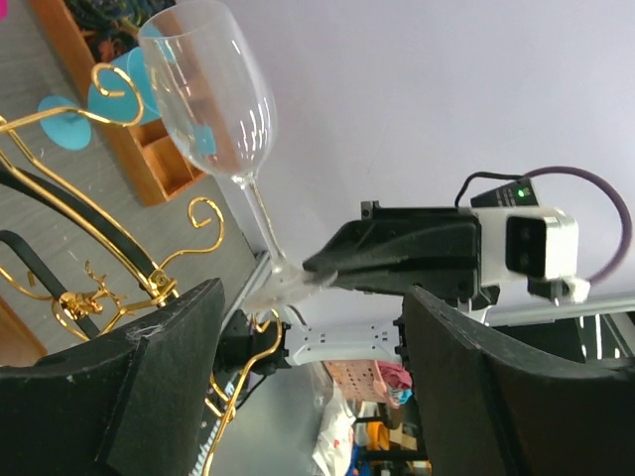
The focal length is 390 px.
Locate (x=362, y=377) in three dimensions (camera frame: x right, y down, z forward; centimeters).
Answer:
(13.0, 39.6, 111.3)

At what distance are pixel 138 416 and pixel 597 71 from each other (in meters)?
0.823

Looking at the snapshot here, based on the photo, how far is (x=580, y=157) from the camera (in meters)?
0.713

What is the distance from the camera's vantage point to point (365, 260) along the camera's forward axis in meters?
0.264

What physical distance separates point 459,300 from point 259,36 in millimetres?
655

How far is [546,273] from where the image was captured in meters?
0.249

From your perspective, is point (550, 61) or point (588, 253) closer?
point (550, 61)

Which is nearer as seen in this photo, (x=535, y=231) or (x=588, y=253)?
(x=535, y=231)

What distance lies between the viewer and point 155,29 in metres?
0.205

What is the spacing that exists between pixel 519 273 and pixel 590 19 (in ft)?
1.923

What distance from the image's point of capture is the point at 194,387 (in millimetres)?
104

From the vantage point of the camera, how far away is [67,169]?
519 mm

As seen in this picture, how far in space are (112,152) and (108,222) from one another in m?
0.422

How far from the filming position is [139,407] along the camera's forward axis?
0.235ft

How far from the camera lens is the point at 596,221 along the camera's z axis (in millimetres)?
766

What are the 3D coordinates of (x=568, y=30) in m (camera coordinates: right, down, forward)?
(0.407, -0.341, 0.623)

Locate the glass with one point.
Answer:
(213, 99)

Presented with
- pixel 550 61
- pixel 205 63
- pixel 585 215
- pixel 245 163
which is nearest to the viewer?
pixel 205 63
